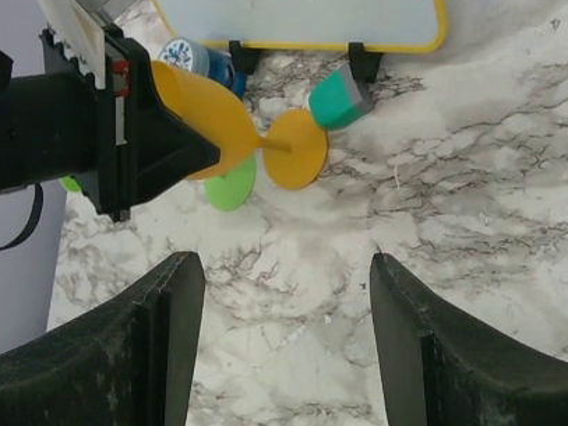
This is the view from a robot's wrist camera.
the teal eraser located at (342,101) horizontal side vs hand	right
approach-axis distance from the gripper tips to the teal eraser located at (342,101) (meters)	0.28
